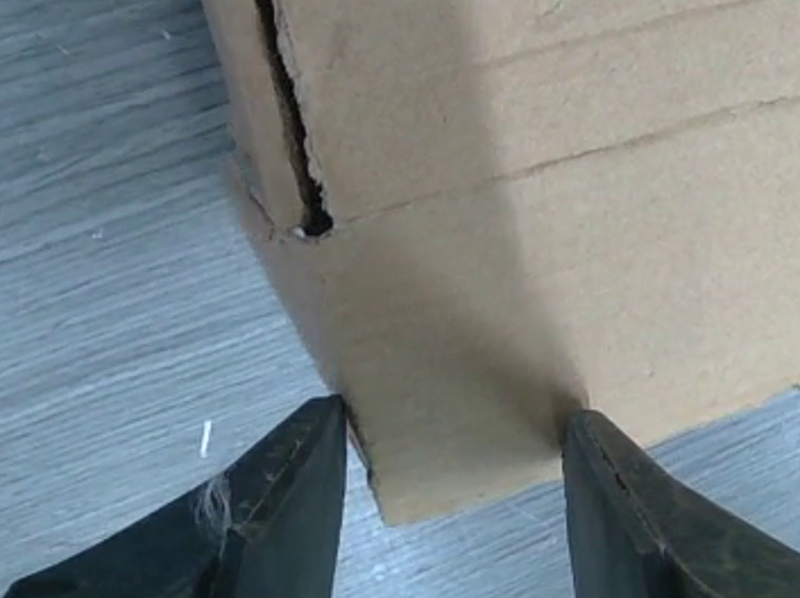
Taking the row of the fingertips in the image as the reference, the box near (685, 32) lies above it.
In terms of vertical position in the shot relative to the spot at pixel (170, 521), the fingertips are further up.
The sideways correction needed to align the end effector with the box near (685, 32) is 3.5 cm right.
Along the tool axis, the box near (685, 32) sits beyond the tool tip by 2.9 cm.
